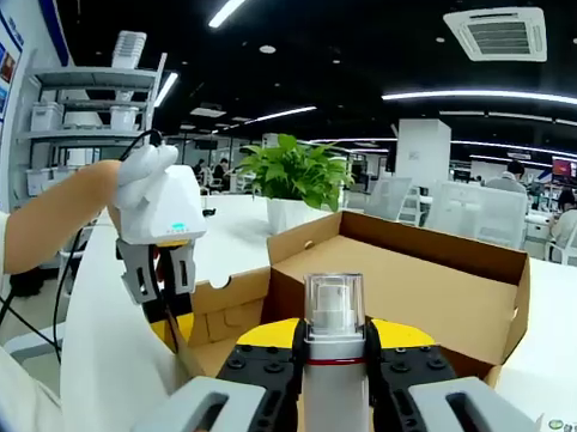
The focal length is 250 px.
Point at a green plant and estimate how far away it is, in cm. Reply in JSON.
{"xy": [291, 170], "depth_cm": 75.7}
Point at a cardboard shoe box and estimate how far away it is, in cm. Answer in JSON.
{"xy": [462, 290], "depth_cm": 24.6}
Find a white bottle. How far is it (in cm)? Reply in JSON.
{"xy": [336, 413], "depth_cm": 8.4}
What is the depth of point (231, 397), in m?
0.051
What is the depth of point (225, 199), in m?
1.587
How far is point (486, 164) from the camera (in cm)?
451.1
